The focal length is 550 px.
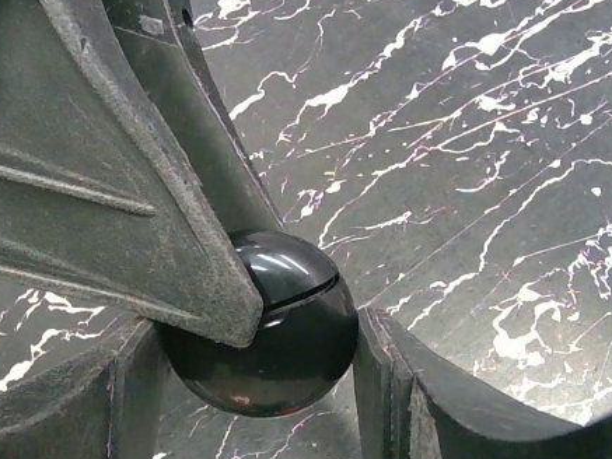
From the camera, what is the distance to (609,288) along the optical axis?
0.284 meters

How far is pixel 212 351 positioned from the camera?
131mm

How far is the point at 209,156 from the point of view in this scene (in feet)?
0.467

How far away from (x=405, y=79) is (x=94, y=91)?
0.281m

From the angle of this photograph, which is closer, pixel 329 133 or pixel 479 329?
pixel 479 329

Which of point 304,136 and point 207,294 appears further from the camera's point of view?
point 304,136

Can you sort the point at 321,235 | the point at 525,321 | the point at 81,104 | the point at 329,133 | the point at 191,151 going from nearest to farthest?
1. the point at 81,104
2. the point at 191,151
3. the point at 525,321
4. the point at 321,235
5. the point at 329,133

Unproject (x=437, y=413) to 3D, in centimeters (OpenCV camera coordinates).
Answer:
(1.8, 2.5, 7.5)

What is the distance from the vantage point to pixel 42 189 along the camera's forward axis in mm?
119

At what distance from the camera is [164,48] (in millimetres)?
134

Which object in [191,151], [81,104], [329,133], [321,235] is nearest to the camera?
[81,104]

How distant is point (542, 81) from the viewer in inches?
13.63

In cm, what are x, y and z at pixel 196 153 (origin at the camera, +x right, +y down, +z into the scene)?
(-2.8, -1.9, 14.1)

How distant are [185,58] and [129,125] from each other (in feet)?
0.115

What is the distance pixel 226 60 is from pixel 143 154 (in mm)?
300

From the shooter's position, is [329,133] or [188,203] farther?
[329,133]

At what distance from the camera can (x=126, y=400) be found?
0.265 ft

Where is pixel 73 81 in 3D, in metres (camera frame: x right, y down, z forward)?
(-0.048, -0.030, 0.113)

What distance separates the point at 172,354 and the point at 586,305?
9.68 inches

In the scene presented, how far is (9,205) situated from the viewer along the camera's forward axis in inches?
4.76

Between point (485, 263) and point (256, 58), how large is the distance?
21.2 cm

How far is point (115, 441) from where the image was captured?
0.061 meters

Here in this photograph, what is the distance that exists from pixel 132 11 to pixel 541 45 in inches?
12.00
